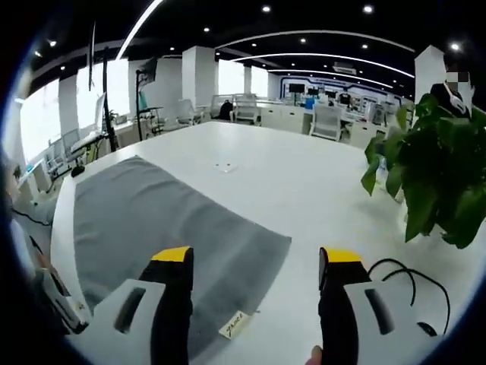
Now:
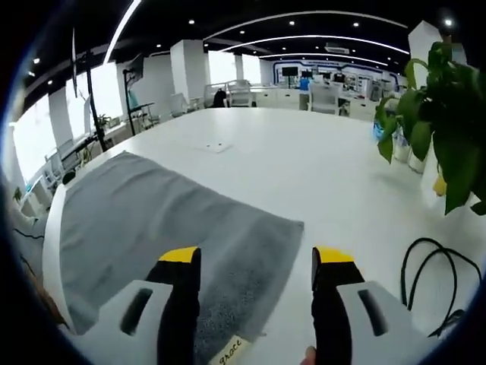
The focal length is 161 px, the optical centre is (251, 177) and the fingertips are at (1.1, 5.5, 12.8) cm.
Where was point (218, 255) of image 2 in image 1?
[224, 259]
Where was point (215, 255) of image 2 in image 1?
[221, 259]
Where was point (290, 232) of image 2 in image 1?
[280, 245]
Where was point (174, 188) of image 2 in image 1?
[189, 201]
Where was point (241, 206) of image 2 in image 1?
[245, 221]
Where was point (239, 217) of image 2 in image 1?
[242, 230]
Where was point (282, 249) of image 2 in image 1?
[273, 257]
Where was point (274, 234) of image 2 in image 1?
[268, 245]
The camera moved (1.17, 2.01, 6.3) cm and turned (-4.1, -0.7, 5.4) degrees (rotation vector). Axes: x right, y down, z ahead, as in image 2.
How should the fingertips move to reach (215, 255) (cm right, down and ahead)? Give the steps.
Same point in image 1: (221, 259)
Lens distortion: too large to triangulate
Depth ≈ 15.4 cm
Right of the camera ≈ -3.8 cm
Down from the camera ≈ 8.2 cm
Offset = (right, down, depth) − fingertips = (-3.8, 8.2, 15.4) − (1.1, 5.5, 12.8) = (-4.9, 2.7, 2.6) cm
Would the fingertips close on that exact spot? no
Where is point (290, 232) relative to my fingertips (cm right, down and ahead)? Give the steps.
Same point in image 1: (280, 245)
Lens distortion: small
Without the rotation = (280, 245) rotated by (4.1, 0.7, -5.4) degrees = (287, 229)
Shift in x = 287 − 290 = -3 px, too small to triangulate
Depth ≈ 17.2 cm
Right of the camera ≈ 4.4 cm
Down from the camera ≈ 6.3 cm
Offset = (right, down, depth) − fingertips = (4.4, 6.3, 17.2) − (1.1, 5.5, 12.8) = (3.3, 0.8, 4.4) cm
Would the fingertips close on that exact spot? no
